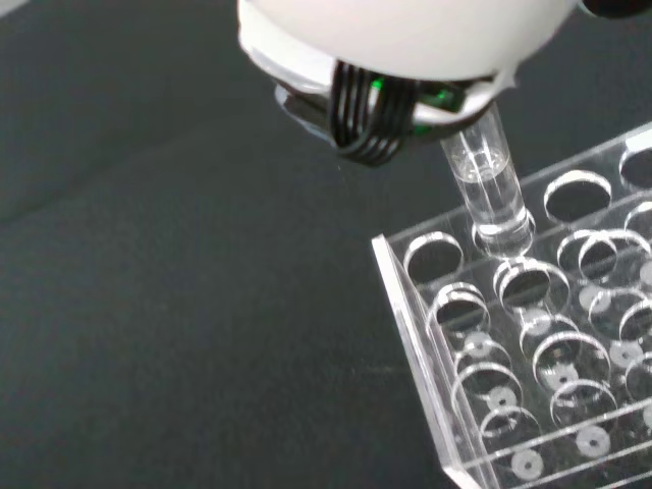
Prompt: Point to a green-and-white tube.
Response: I can't see the green-and-white tube here.

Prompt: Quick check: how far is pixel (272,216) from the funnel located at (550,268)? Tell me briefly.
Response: I can't see the funnel here.

